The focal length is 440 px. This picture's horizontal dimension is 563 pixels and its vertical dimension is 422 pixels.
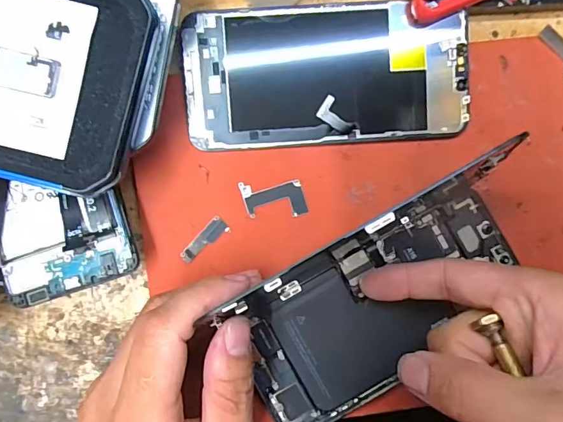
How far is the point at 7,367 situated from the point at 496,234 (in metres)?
0.28

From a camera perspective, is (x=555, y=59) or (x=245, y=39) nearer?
(x=245, y=39)

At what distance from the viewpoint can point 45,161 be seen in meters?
0.19

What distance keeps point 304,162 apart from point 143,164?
91mm

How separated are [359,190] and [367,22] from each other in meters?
0.09

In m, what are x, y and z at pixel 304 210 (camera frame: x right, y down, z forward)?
(0.013, 0.000, 0.253)

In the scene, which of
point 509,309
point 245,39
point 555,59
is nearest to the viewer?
point 509,309

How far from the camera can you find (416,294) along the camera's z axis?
0.23 m

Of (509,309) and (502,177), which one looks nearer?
(509,309)

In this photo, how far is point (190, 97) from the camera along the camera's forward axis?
244mm

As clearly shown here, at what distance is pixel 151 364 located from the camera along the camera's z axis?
16.7 centimetres

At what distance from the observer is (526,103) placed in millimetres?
268

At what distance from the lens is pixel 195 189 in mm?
247

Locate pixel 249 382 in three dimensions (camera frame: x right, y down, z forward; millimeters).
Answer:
(-14, 77, 198)

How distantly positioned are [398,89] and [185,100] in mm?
119

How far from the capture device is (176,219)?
9.65 inches

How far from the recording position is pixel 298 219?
0.25 meters

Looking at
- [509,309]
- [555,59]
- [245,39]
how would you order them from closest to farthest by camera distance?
[509,309] → [245,39] → [555,59]

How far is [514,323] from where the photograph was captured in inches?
7.61

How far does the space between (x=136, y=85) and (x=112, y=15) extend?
0.03 meters

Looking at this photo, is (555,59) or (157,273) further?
(555,59)

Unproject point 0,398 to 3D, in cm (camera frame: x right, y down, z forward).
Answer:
(-15.8, 10.5, 24.0)

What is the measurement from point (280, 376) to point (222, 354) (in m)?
0.06
